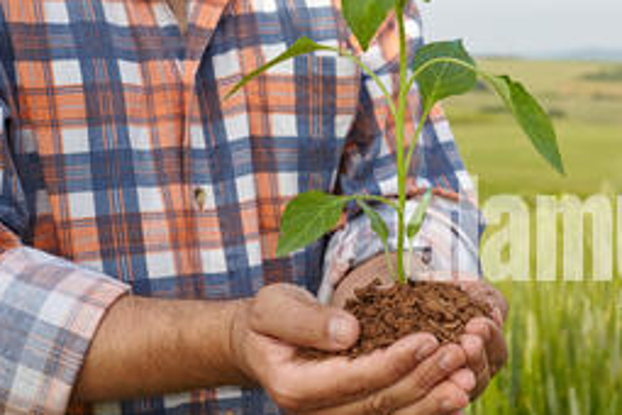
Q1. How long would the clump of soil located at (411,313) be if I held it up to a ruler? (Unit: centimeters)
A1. approx. 9.1 cm

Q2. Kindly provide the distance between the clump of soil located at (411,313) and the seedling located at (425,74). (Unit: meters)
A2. approx. 0.167 m

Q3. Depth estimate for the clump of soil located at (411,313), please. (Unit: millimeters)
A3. approx. 1175 mm

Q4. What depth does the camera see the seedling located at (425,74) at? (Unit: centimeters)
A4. approx. 113.8 cm

